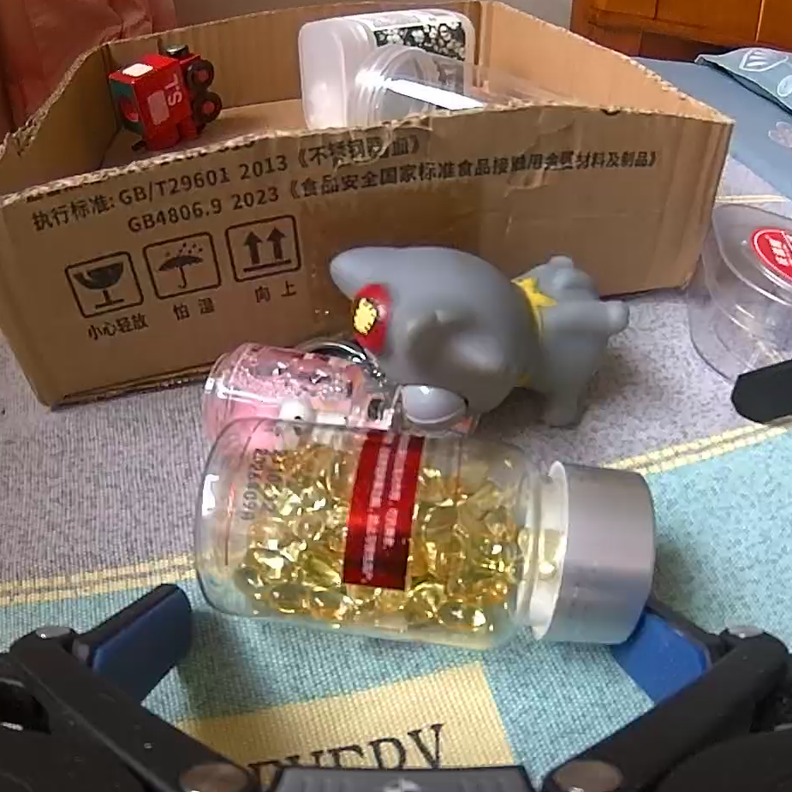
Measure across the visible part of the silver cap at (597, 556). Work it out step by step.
True size: about 3.6 cm
Endpoints: (589, 642), (607, 469)
Size in pixels = sqrt((607 - 589)^2 + (642 - 469)^2) = 174 px
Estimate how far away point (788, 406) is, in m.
0.18
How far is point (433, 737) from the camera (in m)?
0.13
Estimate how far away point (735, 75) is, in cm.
84.3
